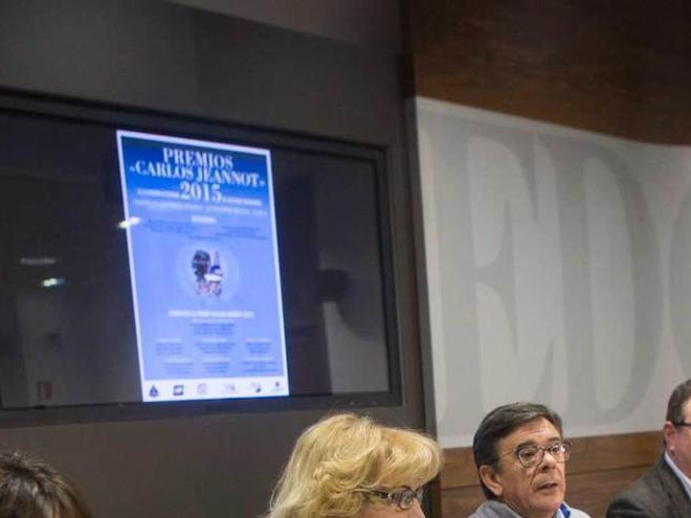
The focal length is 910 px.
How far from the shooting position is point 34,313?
8.72ft

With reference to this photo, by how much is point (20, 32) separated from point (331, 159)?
1206 mm

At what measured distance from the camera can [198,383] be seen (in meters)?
2.98

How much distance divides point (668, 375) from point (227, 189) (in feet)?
7.95

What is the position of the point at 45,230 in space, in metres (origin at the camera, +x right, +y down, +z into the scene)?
(-0.88, -0.08, 2.71)

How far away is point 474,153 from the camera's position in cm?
374

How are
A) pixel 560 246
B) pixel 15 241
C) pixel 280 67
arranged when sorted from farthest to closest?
pixel 560 246 > pixel 280 67 > pixel 15 241

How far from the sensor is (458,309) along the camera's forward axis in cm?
361

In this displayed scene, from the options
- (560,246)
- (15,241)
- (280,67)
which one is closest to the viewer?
(15,241)

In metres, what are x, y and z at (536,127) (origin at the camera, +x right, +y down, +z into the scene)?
(0.84, -0.58, 3.97)

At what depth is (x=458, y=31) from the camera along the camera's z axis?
372 centimetres

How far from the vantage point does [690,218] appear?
442cm

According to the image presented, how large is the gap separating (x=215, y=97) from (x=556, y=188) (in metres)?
1.67

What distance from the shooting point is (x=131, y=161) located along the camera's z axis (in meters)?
2.91

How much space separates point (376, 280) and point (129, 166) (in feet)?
3.53

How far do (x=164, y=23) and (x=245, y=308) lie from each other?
979 mm

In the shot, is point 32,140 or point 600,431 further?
point 600,431

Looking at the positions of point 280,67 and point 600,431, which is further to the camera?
point 600,431

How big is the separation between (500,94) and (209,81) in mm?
1361

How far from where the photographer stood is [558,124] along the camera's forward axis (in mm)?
4050

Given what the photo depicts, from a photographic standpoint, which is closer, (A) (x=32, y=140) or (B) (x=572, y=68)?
(A) (x=32, y=140)

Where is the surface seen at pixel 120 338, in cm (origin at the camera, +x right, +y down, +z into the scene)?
(-69, 25, 283)

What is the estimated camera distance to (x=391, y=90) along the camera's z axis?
141 inches
